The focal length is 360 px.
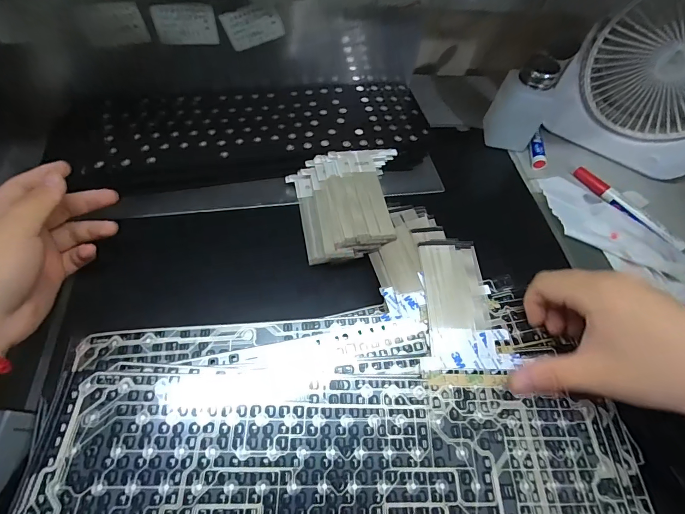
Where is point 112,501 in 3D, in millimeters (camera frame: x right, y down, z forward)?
(-135, 143, 212)

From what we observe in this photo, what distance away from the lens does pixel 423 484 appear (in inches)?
9.13

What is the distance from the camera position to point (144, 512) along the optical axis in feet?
0.692

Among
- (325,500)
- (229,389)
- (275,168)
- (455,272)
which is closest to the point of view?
(325,500)

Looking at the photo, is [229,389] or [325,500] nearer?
[325,500]

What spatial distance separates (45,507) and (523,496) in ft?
0.949

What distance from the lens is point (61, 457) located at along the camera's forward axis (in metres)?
0.221

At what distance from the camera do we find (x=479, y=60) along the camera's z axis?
61.6 cm

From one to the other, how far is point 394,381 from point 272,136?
287 mm

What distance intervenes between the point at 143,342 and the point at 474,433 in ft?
0.810

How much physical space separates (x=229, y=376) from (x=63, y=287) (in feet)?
0.578

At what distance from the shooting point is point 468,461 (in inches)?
9.48

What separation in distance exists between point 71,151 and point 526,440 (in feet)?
1.587

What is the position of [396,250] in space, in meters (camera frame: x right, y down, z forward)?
(0.050, -0.006, 0.331)

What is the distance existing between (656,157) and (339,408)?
0.500m

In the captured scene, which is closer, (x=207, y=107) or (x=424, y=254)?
(x=424, y=254)

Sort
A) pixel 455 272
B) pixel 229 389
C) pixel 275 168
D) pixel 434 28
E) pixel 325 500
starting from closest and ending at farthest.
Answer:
pixel 325 500
pixel 229 389
pixel 455 272
pixel 275 168
pixel 434 28

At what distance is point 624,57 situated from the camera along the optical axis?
419 mm

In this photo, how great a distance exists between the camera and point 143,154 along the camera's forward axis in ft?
1.223

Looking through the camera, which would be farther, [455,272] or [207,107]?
[207,107]

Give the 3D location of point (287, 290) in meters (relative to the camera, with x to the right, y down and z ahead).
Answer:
(-0.050, 0.030, 0.328)

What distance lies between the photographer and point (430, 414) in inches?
9.94

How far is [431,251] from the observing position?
0.321m
